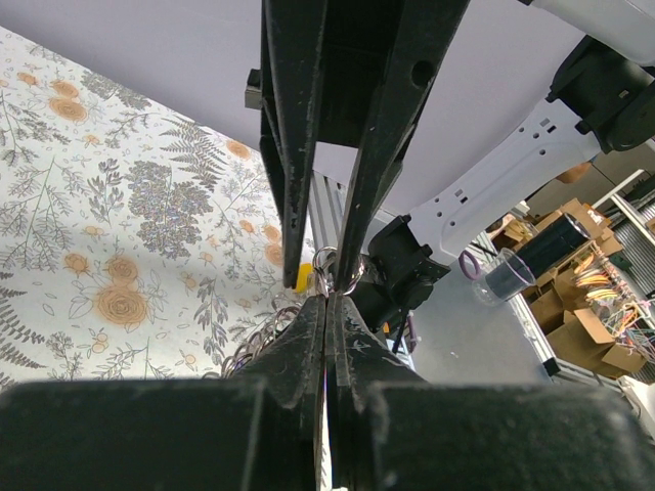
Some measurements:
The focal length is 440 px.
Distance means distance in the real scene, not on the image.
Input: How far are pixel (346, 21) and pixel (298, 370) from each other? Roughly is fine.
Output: 13 centimeters
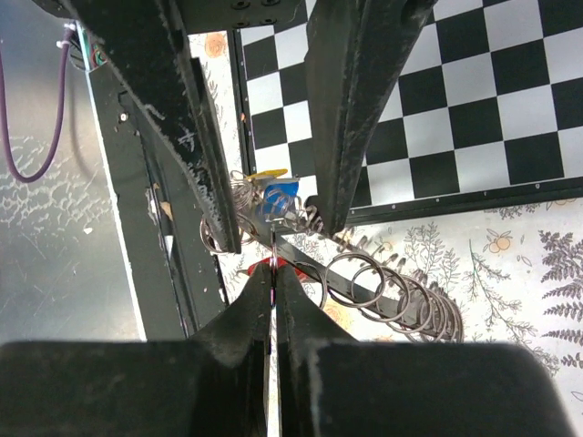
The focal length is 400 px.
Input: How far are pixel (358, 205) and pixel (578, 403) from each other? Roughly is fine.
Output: 23 centimeters
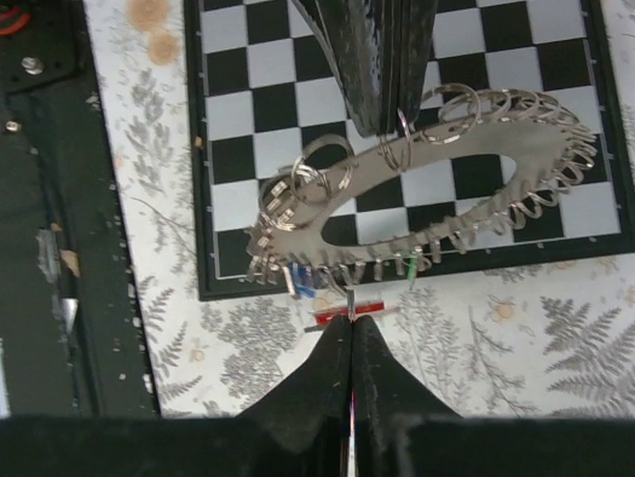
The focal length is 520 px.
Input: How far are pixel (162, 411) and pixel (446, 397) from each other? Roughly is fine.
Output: 22 centimeters
